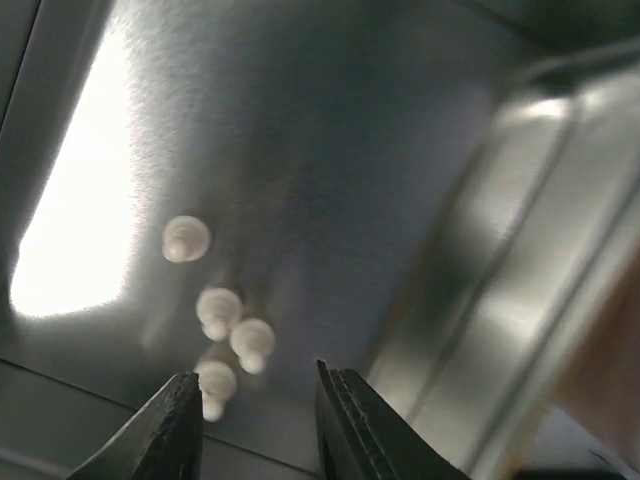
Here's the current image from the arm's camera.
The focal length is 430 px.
Q1. how far r the fingers from the white pawn at (253,337)
A: 121 millimeters
B: 38 millimeters
C: 68 millimeters
D: 214 millimeters
A1. C

